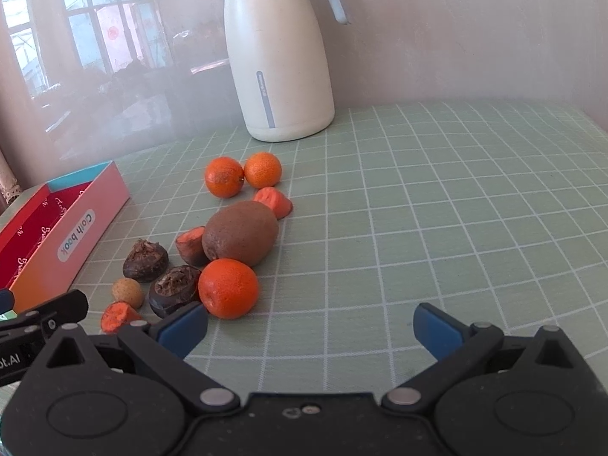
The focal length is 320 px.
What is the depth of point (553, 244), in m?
0.195
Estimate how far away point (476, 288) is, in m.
0.185
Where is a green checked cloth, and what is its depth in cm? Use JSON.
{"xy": [468, 218], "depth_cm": 23.7}
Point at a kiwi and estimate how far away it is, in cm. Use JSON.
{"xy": [240, 233], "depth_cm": 21.3}
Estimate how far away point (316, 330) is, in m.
0.186
